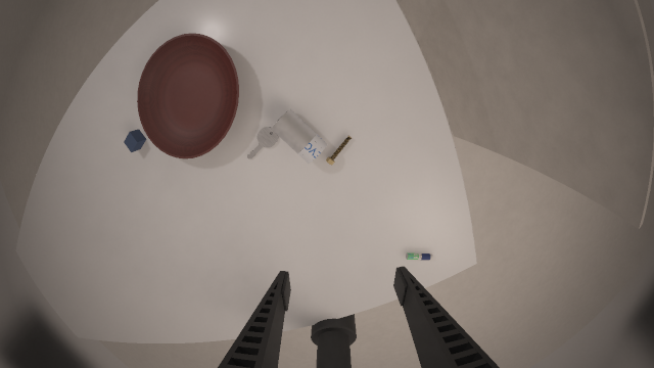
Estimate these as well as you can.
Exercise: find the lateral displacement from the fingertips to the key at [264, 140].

left: 8.7 cm

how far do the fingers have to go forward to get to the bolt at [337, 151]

17.7 cm

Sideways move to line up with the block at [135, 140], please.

left: 29.0 cm

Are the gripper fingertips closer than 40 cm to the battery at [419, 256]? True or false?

true

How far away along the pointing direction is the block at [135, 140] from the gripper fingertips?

16.7 cm

